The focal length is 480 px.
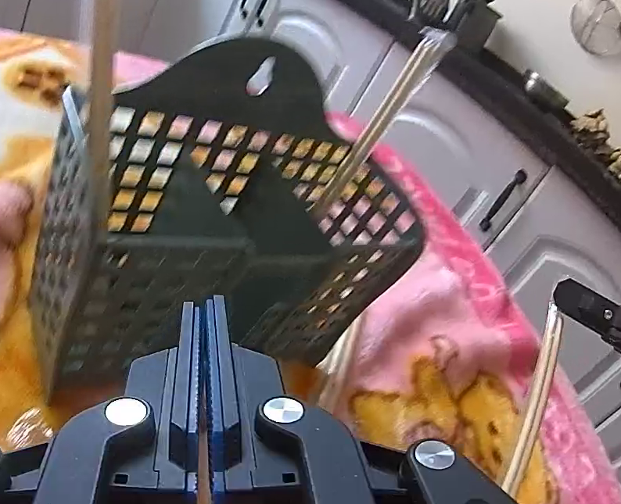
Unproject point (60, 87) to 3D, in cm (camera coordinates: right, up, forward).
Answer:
(-22.6, 15.1, 38.2)

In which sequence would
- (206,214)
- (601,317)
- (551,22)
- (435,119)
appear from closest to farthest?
1. (206,214)
2. (601,317)
3. (435,119)
4. (551,22)

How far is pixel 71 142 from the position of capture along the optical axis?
16.1 cm

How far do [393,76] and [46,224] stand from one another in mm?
834

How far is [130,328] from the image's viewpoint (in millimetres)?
185

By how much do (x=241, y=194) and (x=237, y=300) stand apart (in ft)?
0.223

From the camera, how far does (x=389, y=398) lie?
32.3 centimetres

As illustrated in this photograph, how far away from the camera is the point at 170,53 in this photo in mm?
1337

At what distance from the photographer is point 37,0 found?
3.498 ft

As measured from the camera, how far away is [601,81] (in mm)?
1088

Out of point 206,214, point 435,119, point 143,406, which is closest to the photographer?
point 143,406

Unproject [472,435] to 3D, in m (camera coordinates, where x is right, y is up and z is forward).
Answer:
(0.132, -0.142, 0.344)

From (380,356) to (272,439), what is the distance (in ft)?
0.911

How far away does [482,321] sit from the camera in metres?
0.476

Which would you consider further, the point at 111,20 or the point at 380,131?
the point at 380,131

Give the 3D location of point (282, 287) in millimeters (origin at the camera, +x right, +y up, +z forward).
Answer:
(-12, -16, 215)

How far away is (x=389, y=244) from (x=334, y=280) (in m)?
0.034

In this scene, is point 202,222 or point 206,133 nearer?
point 202,222

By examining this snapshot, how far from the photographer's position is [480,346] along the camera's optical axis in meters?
0.414

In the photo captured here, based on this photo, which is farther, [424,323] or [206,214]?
[424,323]

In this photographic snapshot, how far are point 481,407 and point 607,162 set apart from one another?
0.889 meters

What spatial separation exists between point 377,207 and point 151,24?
141.5 cm

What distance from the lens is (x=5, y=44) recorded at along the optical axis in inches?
15.20
